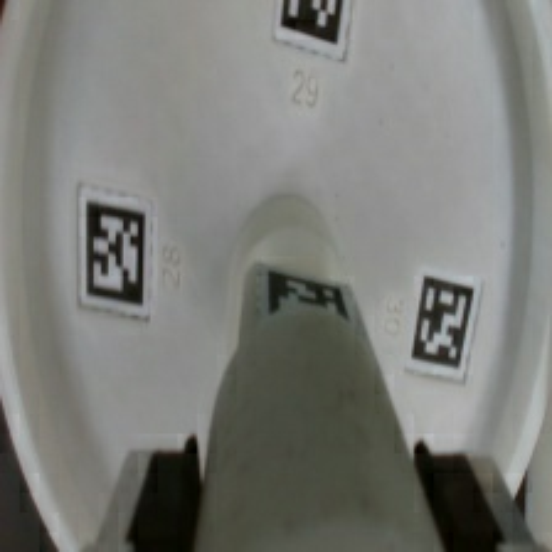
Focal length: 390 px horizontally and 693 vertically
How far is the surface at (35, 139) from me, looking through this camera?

130 mm.

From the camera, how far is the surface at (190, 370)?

150 mm.

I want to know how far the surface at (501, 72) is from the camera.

134 mm.

